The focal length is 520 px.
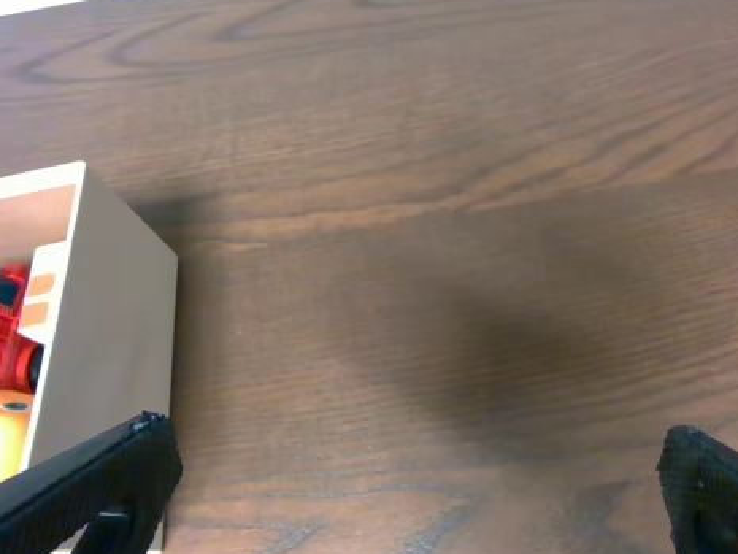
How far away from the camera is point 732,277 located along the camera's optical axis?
0.29 m

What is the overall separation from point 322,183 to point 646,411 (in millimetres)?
257

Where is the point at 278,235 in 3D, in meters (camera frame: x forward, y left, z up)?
(0.364, 0.062, 0.029)

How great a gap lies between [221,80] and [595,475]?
0.41 meters

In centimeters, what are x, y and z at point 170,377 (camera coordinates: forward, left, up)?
(32.9, 12.1, -6.2)

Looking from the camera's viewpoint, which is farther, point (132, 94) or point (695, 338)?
point (132, 94)

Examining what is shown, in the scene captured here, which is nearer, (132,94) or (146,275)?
(146,275)

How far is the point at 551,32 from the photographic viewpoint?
41.2 cm

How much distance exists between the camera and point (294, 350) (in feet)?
1.05

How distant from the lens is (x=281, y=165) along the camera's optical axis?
394 millimetres

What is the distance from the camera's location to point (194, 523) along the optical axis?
28.3 cm

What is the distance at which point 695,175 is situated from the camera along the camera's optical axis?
32.5cm

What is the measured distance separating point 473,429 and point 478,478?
0.03 meters

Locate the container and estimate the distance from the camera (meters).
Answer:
[118, 346], 0.279 meters

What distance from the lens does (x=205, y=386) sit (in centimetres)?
32.0

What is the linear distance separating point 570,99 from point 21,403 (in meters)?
0.39

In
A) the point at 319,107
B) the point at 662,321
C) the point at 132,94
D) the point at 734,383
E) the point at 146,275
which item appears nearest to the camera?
the point at 734,383

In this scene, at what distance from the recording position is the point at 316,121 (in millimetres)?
411
